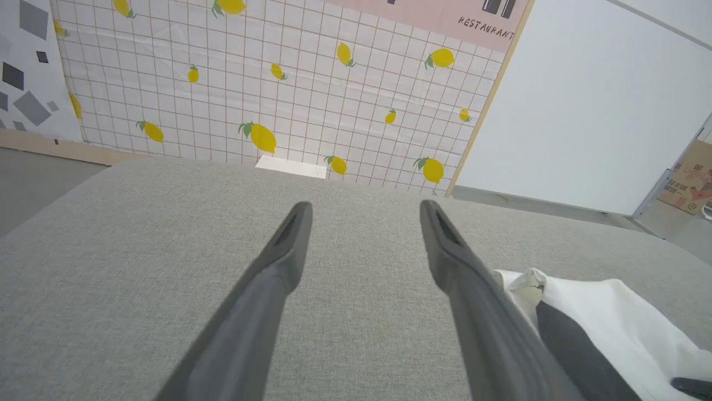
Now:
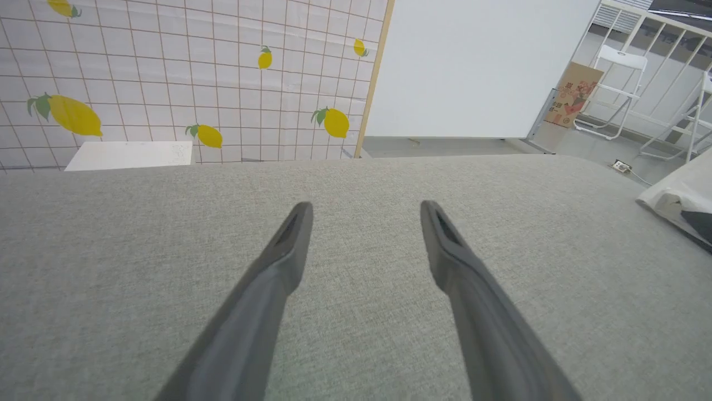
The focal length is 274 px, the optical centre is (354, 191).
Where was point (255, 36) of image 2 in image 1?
[387, 101]
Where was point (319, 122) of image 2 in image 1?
[419, 167]
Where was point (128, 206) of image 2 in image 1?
[336, 194]
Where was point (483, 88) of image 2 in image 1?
[584, 159]
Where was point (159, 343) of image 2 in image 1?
[362, 245]
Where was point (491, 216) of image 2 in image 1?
[536, 247]
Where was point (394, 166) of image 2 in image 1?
[474, 205]
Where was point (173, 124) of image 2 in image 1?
[318, 153]
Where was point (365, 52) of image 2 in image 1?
[468, 118]
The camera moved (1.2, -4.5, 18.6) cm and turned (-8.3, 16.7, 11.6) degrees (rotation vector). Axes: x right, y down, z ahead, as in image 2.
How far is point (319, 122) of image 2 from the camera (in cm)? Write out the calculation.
Match in image 1: (419, 167)
Lens distortion: small
With the camera's turn undone = (419, 167) rotated by (8.3, -16.7, -11.6) degrees = (329, 123)
Shift in x = 329 − 319 = 10 px
Pixels from centre = 329 − 354 = -25 px
Depth = (focal length × move right − pixels from centre × move ahead) ÷ shift = (274 × 1.2 − (-25) × 18.6) ÷ 10 = (328.8 − (-465)) ÷ 10 = 793.8 ÷ 10 = 79.4 cm
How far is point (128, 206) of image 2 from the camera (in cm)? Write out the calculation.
Match in image 1: (336, 194)
Lens distortion: small
With the camera's turn undone = (336, 194) rotated by (8.3, -16.7, -11.6) degrees = (249, 165)
Shift in x = 249 − 128 = 121 px
Pixels from centre = 249 − 354 = -105 px
Depth = (focal length × move right − pixels from centre × move ahead) ÷ shift = (274 × 1.2 − (-105) × 18.6) ÷ 121 = (328.8 − (-1953)) ÷ 121 = 2281.8 ÷ 121 = 18.9 cm
